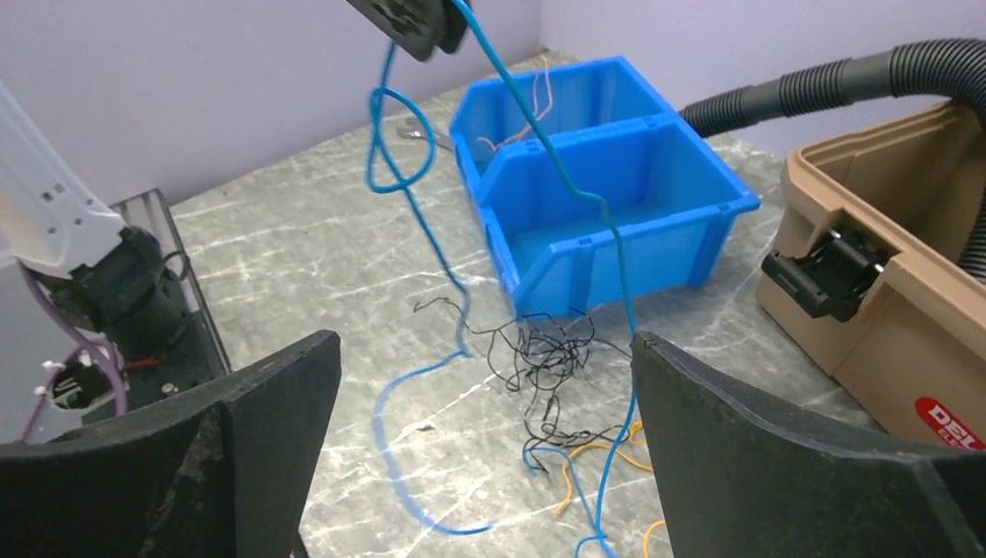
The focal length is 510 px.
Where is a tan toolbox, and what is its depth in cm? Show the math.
Location: (881, 185)
Edge pixels: (871, 129), (871, 414)
Size in the image = 414 - 129 = 285 px
Actual size ≈ 23.5 cm
Depth = focal length · actual size / size in the image = 510 · 23.5 / 285 = 42.1 cm
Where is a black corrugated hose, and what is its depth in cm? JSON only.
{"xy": [929, 66], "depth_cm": 42.5}
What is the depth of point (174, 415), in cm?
8.2
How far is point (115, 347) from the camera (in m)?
0.500
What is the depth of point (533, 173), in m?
0.543
